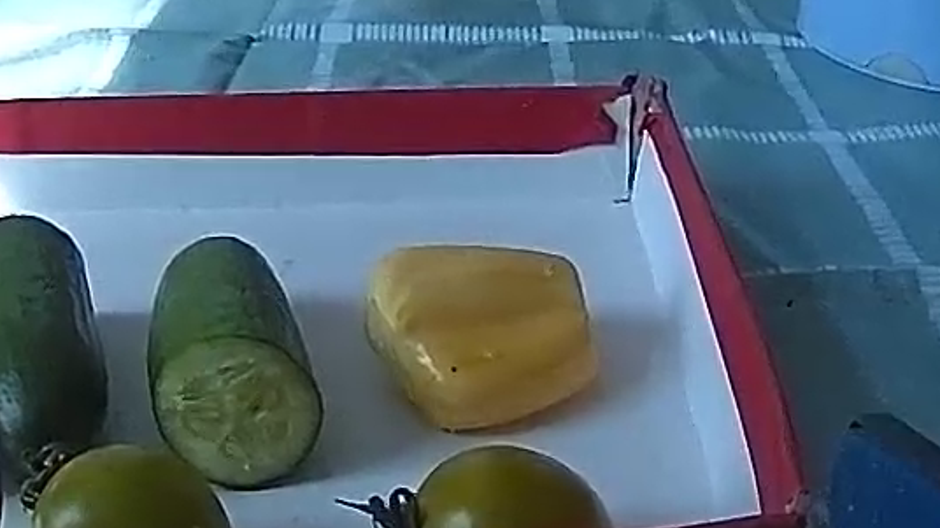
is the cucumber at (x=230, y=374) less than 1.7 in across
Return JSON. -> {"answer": true}
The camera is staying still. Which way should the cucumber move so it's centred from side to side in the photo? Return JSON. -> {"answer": "right"}
